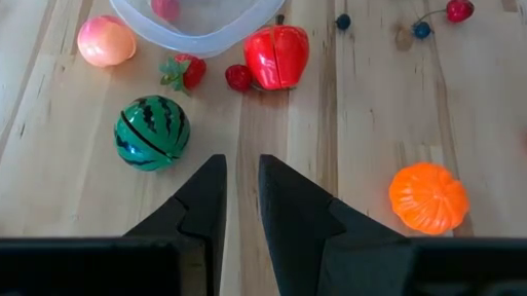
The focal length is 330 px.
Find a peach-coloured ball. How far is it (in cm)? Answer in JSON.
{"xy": [107, 38], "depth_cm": 30.9}
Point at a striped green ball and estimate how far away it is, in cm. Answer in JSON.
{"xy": [152, 125], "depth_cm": 25.1}
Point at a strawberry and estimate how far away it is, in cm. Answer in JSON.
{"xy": [185, 68], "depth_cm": 30.3}
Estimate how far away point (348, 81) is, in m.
0.31
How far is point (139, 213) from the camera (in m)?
0.28
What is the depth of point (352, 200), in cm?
27.4
